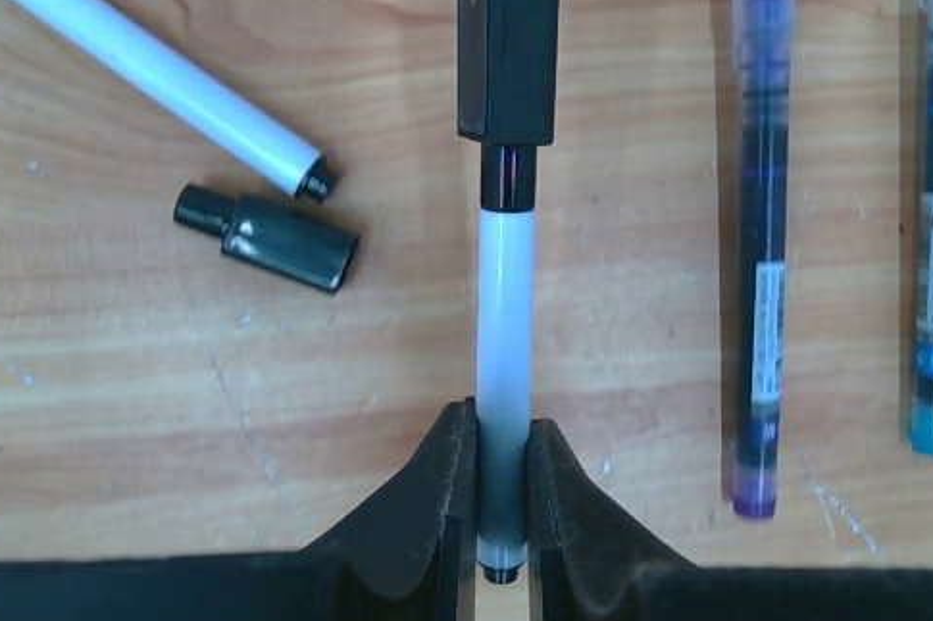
(1) Using clock directions with 12 straight ahead, is the cap @ (262, 233) nearer 3 o'clock or 9 o'clock for someone in front of the camera facing it? Answer in JSON.
Solution: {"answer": "3 o'clock"}
(2) Poking the cap @ (262, 233) so it moves toward the image's vertical centre line: left or right side? Answer in JSON.
Solution: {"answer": "left"}
